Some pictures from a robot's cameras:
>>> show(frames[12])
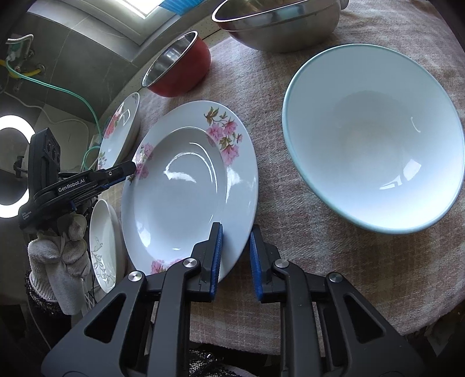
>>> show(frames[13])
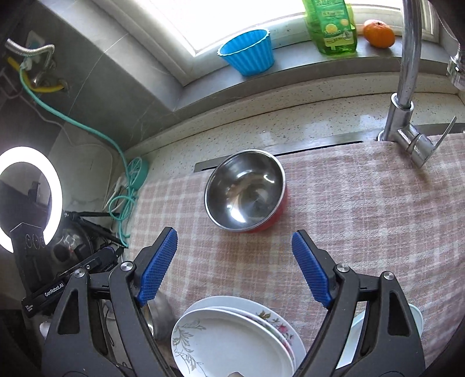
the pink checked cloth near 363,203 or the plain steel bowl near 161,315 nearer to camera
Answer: The pink checked cloth
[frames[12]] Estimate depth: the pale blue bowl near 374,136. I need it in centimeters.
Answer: ~8.9 cm
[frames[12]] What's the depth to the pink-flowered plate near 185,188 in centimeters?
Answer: ~17.7 cm
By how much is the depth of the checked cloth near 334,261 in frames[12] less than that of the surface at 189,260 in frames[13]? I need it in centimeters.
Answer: 17.7 cm
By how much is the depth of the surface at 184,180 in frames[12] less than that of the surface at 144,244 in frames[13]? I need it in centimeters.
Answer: 17.3 cm
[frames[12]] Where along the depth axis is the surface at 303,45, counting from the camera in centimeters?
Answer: ~12.9 cm
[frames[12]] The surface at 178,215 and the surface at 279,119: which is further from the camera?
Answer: The surface at 178,215
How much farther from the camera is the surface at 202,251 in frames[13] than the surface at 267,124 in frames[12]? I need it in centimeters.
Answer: 12.2 cm
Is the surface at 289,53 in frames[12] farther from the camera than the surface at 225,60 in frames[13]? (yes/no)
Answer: No
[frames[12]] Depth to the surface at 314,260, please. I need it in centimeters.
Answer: ~11.1 cm
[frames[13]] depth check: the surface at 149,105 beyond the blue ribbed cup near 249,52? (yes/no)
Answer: Yes
